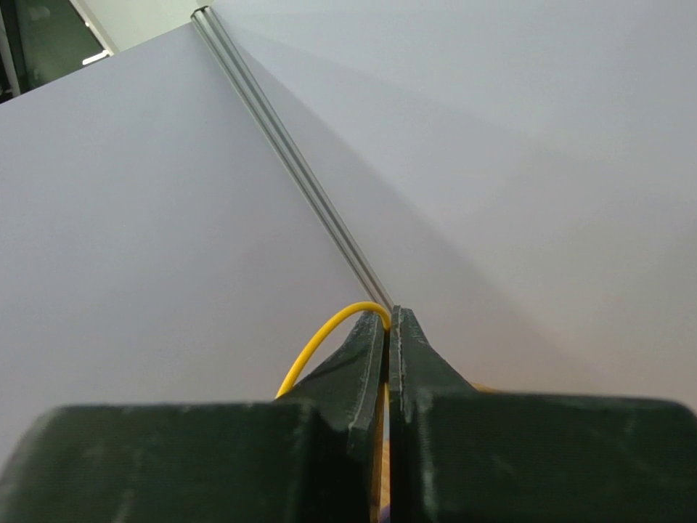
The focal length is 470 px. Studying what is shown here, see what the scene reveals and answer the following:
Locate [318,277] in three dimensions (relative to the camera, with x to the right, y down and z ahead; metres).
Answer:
(-0.063, 0.034, 1.032)

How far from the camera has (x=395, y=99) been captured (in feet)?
2.225

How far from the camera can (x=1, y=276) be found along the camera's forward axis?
30.31 inches

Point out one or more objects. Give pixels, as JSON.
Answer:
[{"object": "yellow cable", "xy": [327, 332]}]

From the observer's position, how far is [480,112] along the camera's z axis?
580 millimetres

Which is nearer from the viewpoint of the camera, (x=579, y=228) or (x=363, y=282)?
(x=579, y=228)

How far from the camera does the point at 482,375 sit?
100.7 centimetres

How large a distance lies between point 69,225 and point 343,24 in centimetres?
55.3

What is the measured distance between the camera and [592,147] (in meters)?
0.493

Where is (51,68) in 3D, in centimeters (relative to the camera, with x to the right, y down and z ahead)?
(-198.0, -129.6, 328.3)

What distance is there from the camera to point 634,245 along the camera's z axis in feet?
1.722

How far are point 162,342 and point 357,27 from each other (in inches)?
24.96

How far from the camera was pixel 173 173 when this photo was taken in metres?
0.887

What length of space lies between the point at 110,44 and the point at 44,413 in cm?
146.6

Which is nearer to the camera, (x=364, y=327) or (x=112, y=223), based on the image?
(x=364, y=327)

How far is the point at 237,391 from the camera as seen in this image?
94.9cm

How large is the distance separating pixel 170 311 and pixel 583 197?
720mm

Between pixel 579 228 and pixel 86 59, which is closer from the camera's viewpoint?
pixel 579 228
